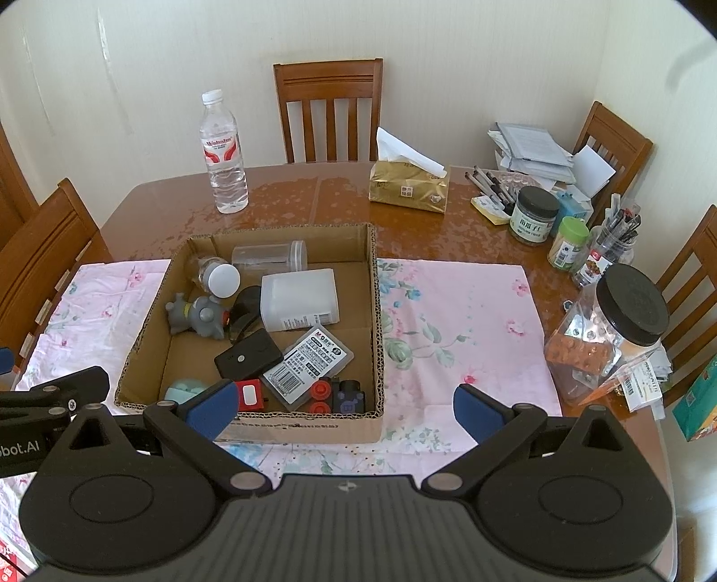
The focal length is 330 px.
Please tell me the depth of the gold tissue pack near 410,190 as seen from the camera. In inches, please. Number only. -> 20.5
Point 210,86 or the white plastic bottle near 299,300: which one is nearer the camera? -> white plastic bottle near 299,300
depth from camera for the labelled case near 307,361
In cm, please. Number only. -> 33.6
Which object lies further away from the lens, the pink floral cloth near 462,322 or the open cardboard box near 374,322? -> pink floral cloth
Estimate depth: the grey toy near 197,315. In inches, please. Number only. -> 13.6
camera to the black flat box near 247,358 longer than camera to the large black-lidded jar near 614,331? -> Yes.
